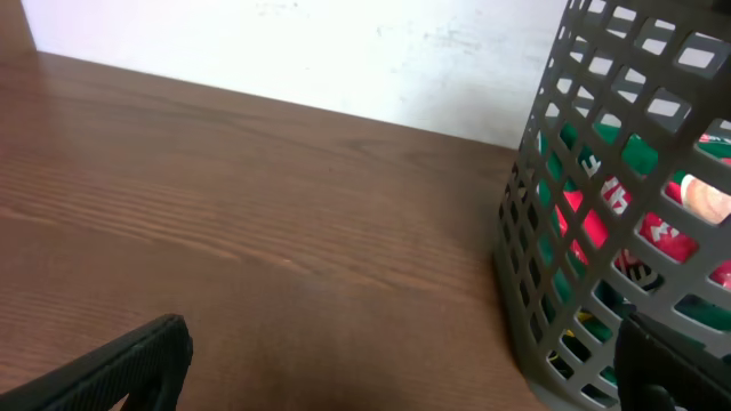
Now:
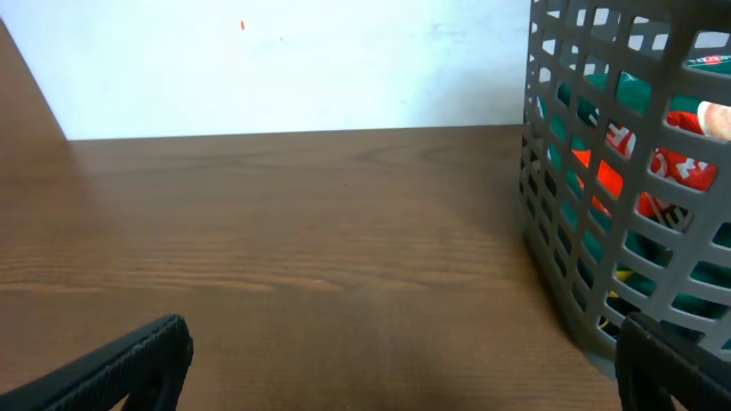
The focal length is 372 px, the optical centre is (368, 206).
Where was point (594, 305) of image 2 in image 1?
[549, 339]
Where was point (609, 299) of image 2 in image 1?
[565, 337]
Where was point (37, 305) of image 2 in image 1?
out of view
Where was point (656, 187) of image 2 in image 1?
[638, 248]
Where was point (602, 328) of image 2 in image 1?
[551, 361]
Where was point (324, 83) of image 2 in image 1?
[329, 61]
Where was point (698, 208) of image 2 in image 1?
[671, 275]
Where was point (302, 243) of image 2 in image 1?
[276, 218]
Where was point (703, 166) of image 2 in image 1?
[674, 233]
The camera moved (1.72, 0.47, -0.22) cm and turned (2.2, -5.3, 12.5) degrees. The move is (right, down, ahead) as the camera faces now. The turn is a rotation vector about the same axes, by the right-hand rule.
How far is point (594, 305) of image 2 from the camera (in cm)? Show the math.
Same point in image 1: (549, 339)
Lens distortion: small
Corrected for the turn = (549, 339) rotated by (-2.2, 5.3, -12.5) degrees = (625, 314)
Disparity in x = 625 − 594 = 31 px
Pixels from centre = 625 − 368 = 257 px
Depth = (focal length × move right − pixels from centre × move ahead) / disparity = (372 × 1.72 − 257 × (-0.22)) / 31 = (639.84 − (-56.54)) / 31 = 696.38 / 31 = 22.5 cm
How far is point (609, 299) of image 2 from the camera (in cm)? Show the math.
Same point in image 1: (565, 337)
Lens distortion: small
Corrected for the turn = (565, 337) rotated by (-2.2, 5.3, -12.5) degrees = (642, 308)
Disparity in x = 642 − 609 = 33 px
Pixels from centre = 642 − 368 = 274 px
Depth = (focal length × move right − pixels from centre × move ahead) / disparity = (372 × 1.72 − 274 × (-0.22)) / 33 = (639.84 − (-60.28)) / 33 = 700.12 / 33 = 21.2 cm
